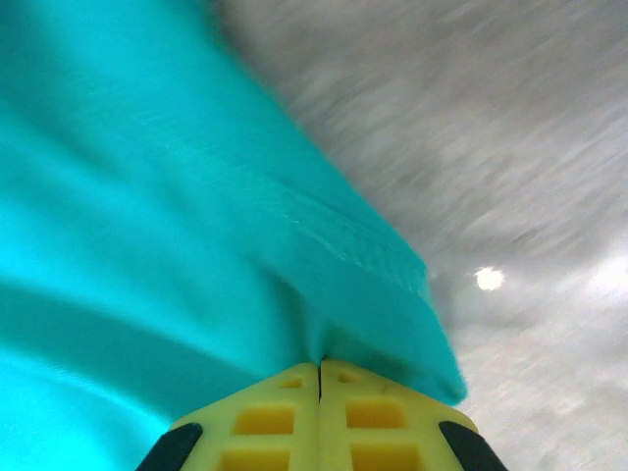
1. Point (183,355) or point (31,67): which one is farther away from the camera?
Point (183,355)
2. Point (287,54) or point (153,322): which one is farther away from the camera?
Point (153,322)
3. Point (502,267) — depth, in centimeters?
About 9.2 cm
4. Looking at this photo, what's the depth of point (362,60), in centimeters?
About 7.8 cm
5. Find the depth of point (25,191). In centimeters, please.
About 9.2 cm
